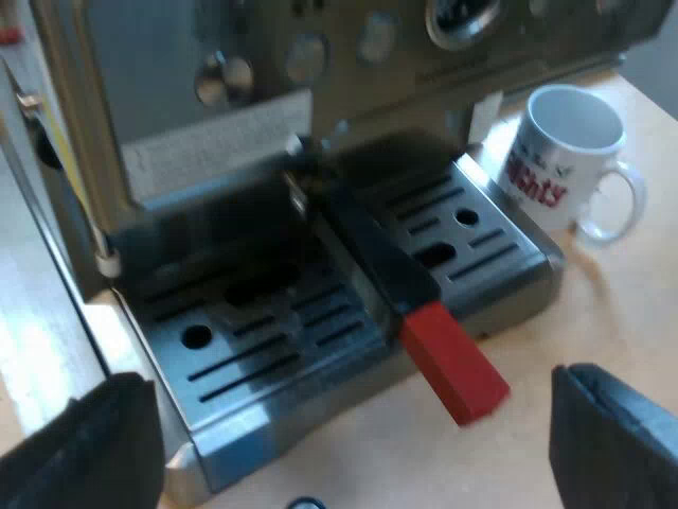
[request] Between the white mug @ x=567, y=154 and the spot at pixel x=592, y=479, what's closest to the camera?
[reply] the spot at pixel x=592, y=479
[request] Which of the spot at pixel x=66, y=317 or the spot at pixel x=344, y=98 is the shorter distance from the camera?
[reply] the spot at pixel x=344, y=98
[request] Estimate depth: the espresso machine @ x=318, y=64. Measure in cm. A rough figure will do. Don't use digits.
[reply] twenty-two centimetres
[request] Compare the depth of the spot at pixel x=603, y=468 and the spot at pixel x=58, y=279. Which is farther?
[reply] the spot at pixel x=58, y=279
